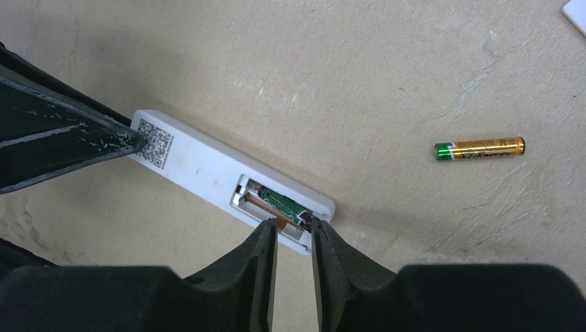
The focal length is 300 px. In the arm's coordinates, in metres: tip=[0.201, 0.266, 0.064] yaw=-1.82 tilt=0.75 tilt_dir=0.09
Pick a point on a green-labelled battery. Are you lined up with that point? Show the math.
Green-labelled battery: pixel (298, 214)
Spot straight below the gripper: (312, 207)
Offset right in the picture ≈ -0.008 m
Offset up in the picture ≈ -0.004 m
Picture right, in the arm's axes = (cos(yaw), sin(yaw)) = (cos(-1.82), sin(-1.82)) = (-0.247, -0.969)
Picture up, in the arm's axes = (-sin(yaw), cos(yaw)) = (0.969, -0.247)
Move = offset right × picture right + offset up × picture up = -0.008 × (-0.247, -0.969) + (-0.004) × (0.969, -0.247) = (-0.002, 0.009) m
Goal = tip + move = (0.201, 0.266) + (-0.002, 0.009) = (0.199, 0.275) m
Length of the move = √((-0.002)² + 0.009²) = 0.009 m
Lined up (within 0.02 m)? 0.009 < 0.02, so yes
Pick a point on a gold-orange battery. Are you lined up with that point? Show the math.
Gold-orange battery: pixel (505, 146)
Spot straight below the gripper: (312, 207)
Offset right in the picture ≈ 0.102 m
Offset up in the picture ≈ 0.037 m
Picture right, in the arm's axes = (cos(yaw), sin(yaw)) = (cos(-1.82), sin(-1.82)) = (-0.247, -0.969)
Picture up, in the arm's axes = (-sin(yaw), cos(yaw)) = (0.969, -0.247)
Move = offset right × picture right + offset up × picture up = 0.102 × (-0.247, -0.969) + 0.037 × (0.969, -0.247) = (0.011, -0.108) m
Goal = tip + move = (0.201, 0.266) + (0.011, -0.108) = (0.212, 0.158) m
Length of the move = √(0.011² + (-0.108)²) = 0.109 m
Lined up (within 0.02 m)? 0.109 ≥ 0.02, so no
